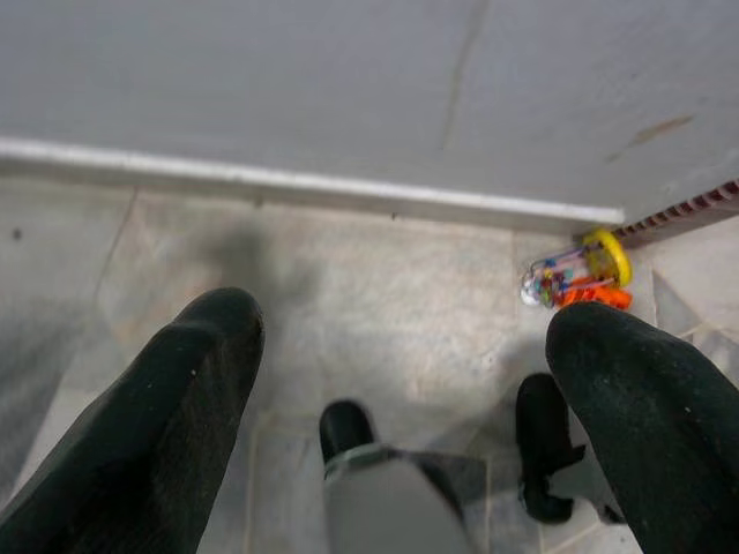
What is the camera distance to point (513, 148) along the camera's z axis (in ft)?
1.504

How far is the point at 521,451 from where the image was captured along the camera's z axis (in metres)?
0.636

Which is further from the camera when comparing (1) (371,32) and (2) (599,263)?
(2) (599,263)

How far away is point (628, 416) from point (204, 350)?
2.68 inches

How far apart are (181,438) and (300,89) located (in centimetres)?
37.6

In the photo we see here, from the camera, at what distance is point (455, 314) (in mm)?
679

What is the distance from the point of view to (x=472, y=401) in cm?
66.2

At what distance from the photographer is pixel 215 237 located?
678 mm

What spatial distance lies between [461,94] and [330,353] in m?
0.406

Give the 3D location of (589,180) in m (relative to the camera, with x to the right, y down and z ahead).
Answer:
(0.234, -0.106, 0.516)

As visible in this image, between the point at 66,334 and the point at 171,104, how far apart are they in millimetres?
401

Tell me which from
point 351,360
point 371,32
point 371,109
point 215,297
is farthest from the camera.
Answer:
point 351,360

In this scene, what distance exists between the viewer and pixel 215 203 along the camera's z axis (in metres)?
0.684

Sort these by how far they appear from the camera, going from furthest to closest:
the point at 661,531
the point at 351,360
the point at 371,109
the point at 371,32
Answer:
the point at 351,360
the point at 371,109
the point at 371,32
the point at 661,531

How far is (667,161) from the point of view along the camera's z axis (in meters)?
0.450

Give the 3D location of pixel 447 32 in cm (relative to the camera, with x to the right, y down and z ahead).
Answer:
(4.6, -15.9, 30.5)

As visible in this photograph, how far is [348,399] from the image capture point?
655 mm

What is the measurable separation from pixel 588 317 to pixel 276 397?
23.93 inches

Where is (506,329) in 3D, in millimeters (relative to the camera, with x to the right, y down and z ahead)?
(187, 75, 678)

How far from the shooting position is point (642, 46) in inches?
11.73

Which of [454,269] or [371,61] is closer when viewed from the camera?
[371,61]

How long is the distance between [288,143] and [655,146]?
355mm
